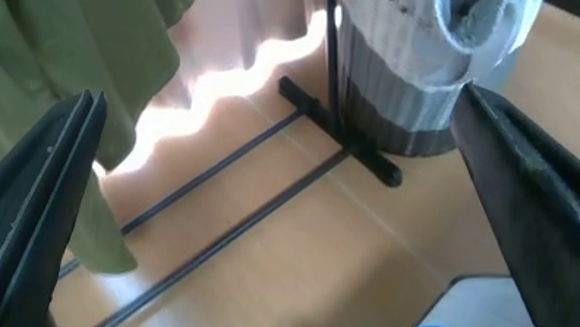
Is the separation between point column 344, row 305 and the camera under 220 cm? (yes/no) yes
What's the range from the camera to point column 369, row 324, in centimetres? 91.2 cm
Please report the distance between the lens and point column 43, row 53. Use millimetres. 439 mm
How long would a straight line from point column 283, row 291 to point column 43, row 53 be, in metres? 0.673 m
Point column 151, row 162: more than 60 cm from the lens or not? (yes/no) yes
